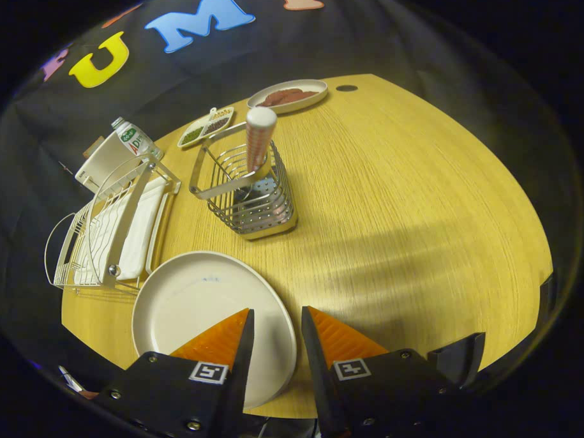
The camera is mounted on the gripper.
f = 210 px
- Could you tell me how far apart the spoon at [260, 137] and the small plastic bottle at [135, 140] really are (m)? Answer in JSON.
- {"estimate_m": 0.52}
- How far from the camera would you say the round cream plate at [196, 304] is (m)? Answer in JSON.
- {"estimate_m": 0.20}
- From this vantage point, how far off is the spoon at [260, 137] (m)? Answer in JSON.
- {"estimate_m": 0.10}
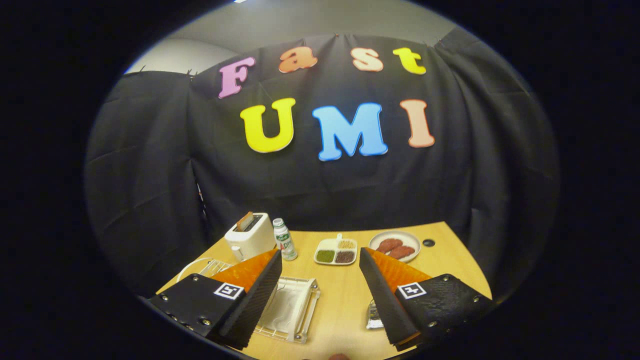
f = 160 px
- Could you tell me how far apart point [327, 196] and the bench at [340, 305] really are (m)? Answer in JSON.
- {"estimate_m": 0.59}
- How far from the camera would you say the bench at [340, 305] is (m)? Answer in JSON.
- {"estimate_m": 0.34}
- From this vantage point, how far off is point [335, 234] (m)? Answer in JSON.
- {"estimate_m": 0.73}
